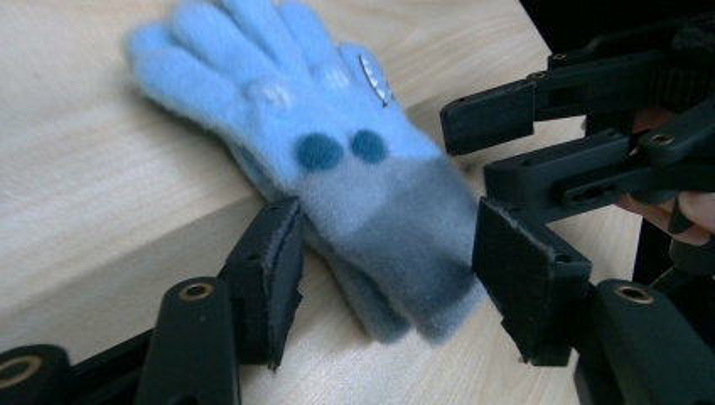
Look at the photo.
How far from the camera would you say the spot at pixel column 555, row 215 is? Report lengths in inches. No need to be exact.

about 5 in

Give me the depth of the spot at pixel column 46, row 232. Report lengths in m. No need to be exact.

about 0.08 m

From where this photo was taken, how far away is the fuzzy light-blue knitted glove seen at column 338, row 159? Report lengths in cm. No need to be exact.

about 11 cm

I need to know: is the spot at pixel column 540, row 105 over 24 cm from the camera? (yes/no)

no

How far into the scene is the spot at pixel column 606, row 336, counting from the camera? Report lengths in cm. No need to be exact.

about 6 cm

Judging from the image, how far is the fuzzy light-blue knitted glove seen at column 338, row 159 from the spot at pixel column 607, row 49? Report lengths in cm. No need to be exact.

about 14 cm

